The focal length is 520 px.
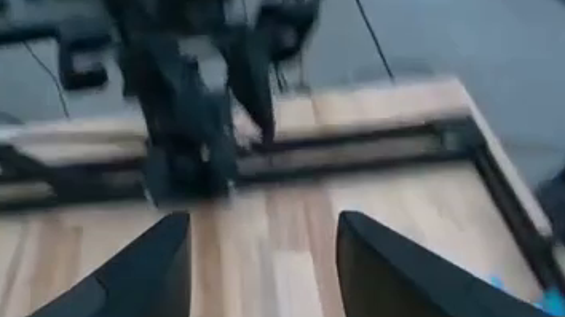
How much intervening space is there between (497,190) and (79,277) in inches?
20.00

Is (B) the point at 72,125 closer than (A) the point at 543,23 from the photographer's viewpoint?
Yes

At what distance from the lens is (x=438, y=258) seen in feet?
0.279

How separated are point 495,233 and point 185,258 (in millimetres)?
592

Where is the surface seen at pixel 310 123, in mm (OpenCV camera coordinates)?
(37, -51, 752)

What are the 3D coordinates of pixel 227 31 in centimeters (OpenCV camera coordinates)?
(-4.0, -9.1, 36.3)

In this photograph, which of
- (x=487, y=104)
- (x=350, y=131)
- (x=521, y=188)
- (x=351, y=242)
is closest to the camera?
(x=351, y=242)

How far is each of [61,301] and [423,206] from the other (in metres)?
0.622

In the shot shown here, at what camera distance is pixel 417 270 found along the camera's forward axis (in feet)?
0.262

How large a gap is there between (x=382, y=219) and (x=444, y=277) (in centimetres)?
57.4

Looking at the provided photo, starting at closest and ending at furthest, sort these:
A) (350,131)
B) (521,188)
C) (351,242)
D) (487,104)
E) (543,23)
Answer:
(351,242)
(521,188)
(350,131)
(487,104)
(543,23)

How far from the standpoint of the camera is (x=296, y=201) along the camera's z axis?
66.1 centimetres

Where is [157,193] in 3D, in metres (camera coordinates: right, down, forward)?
(-0.160, 0.045, 0.644)

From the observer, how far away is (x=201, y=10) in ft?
1.171

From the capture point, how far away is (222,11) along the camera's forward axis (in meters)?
0.365

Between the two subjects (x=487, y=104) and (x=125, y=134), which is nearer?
(x=125, y=134)

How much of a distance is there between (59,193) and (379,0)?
7.566 ft

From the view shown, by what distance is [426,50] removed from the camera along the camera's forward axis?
2.338 meters

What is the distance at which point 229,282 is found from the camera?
0.580 meters

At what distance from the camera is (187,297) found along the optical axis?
0.315 feet

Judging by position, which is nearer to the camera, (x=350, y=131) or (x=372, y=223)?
(x=372, y=223)

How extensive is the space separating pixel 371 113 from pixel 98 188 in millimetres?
395

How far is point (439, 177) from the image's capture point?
0.684 meters
